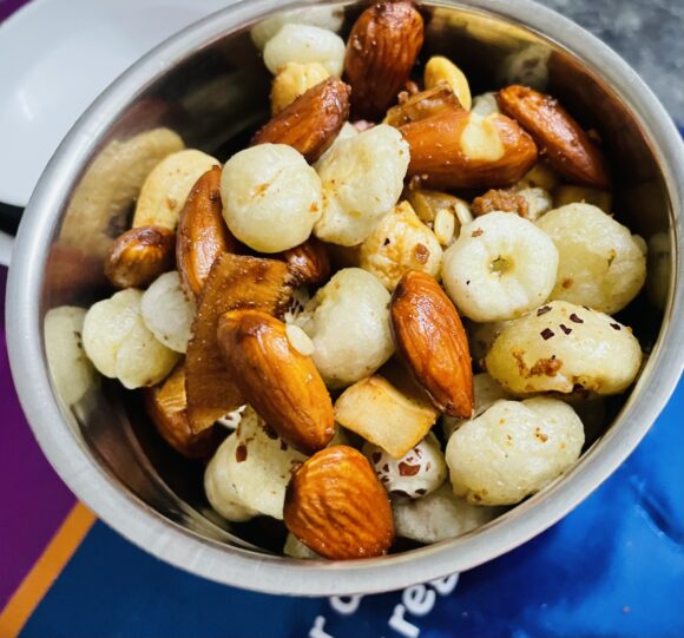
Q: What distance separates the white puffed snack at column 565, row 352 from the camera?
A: Approximately 16.7 cm
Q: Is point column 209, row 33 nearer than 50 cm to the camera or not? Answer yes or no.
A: Yes
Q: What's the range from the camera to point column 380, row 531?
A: Approximately 16.9 cm
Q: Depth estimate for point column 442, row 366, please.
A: Approximately 16.7 cm
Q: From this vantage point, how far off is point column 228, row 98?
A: Approximately 21.2 cm
